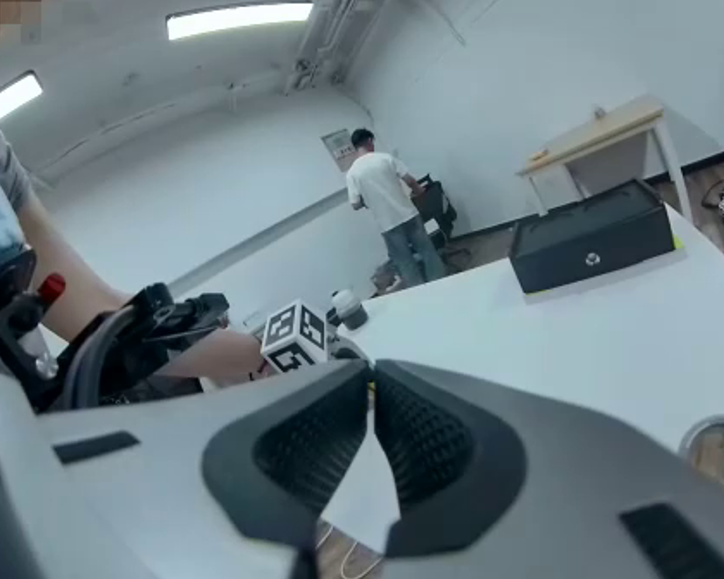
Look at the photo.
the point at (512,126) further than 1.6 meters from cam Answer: Yep
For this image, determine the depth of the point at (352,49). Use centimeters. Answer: 247.4 centimeters
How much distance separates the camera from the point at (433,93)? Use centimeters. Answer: 232.8 centimeters
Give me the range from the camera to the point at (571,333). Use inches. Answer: 11.8 inches
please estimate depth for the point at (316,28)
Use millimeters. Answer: 1976 millimeters
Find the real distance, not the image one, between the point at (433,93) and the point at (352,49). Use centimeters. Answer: 132.0 centimeters
